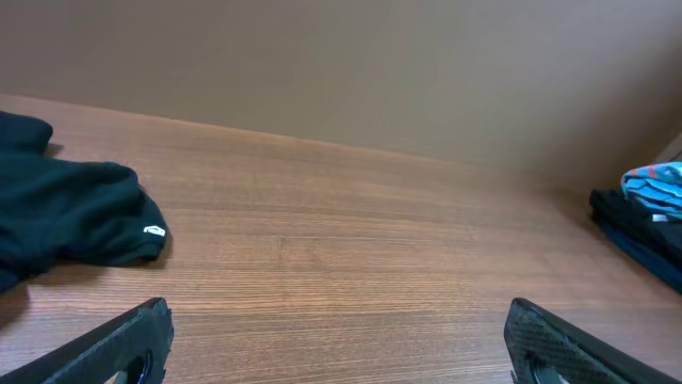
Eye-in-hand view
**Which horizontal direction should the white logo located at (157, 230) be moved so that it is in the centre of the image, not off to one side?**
right

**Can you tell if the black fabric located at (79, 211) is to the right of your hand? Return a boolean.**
False

